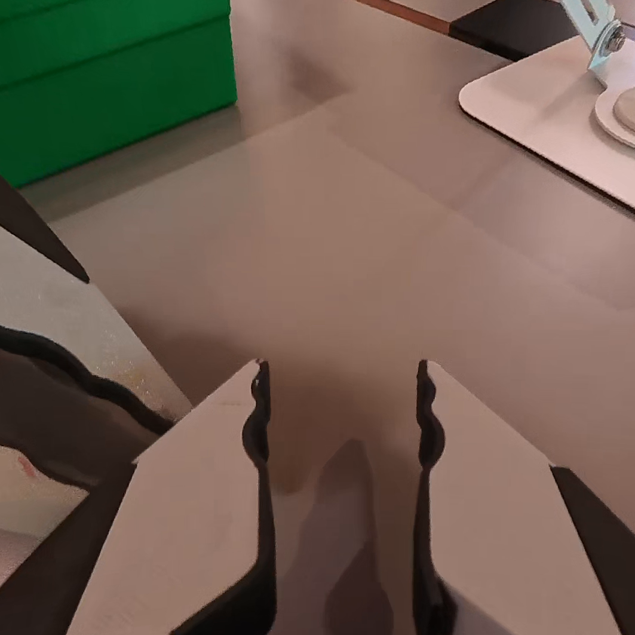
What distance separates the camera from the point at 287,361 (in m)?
0.218

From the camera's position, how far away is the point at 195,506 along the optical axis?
0.080 metres

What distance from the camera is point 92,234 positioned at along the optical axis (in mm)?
286

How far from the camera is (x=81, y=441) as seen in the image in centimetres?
19.6

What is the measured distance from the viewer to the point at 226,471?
0.088m

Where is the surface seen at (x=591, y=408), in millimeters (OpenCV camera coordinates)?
(115, 40, 191)

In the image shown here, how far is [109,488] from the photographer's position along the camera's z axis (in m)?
0.085

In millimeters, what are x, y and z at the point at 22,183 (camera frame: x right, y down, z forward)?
(-173, -71, 317)

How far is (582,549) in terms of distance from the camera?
6.7 centimetres

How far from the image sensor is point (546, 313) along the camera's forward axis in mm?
228

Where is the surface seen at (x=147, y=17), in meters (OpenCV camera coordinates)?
(-0.091, -0.155, 0.306)

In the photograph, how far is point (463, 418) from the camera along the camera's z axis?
102mm
